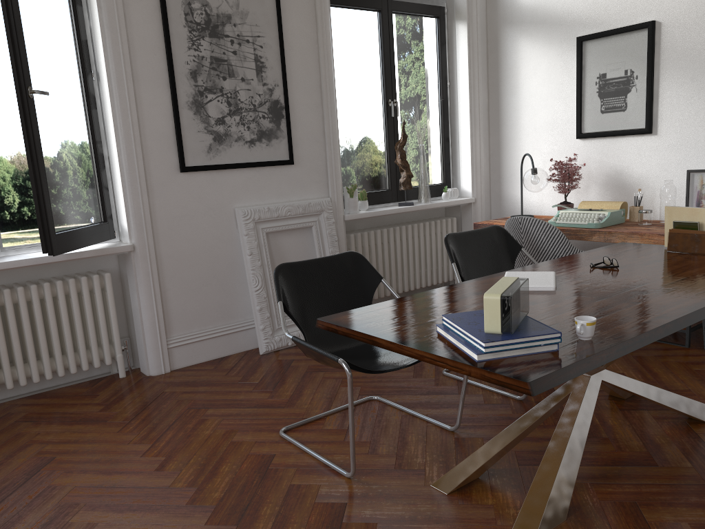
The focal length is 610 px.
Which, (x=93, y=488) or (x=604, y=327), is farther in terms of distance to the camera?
(x=93, y=488)

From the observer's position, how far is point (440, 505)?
2.39 meters

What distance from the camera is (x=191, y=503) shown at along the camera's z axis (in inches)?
99.5

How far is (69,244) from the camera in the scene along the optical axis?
11.7 feet

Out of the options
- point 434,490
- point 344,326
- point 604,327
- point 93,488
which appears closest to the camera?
point 604,327

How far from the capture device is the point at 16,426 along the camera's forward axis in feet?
11.3

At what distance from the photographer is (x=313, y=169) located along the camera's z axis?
473cm

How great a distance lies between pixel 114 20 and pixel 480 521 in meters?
3.45

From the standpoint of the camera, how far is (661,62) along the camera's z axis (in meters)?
4.51

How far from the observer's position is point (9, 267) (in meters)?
3.52

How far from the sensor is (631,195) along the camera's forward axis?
4.87 meters

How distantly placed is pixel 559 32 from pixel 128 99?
3.53 m

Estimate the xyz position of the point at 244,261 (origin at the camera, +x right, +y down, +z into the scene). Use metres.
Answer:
(-0.77, -0.12, 4.38)

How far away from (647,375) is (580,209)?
5.23 ft

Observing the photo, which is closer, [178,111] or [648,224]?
[178,111]

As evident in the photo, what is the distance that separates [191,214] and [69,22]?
136 cm

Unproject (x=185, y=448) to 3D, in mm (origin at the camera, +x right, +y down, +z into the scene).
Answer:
(-830, 846, 3035)

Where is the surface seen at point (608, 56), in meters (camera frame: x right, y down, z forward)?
(2.02, -1.74, 4.81)

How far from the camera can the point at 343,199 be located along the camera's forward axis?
16.2ft

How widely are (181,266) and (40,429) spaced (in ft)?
4.39

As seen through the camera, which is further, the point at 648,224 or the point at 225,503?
the point at 648,224

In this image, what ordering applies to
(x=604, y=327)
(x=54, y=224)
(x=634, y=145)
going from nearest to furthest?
1. (x=604, y=327)
2. (x=54, y=224)
3. (x=634, y=145)

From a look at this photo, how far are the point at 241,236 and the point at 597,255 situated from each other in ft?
7.80
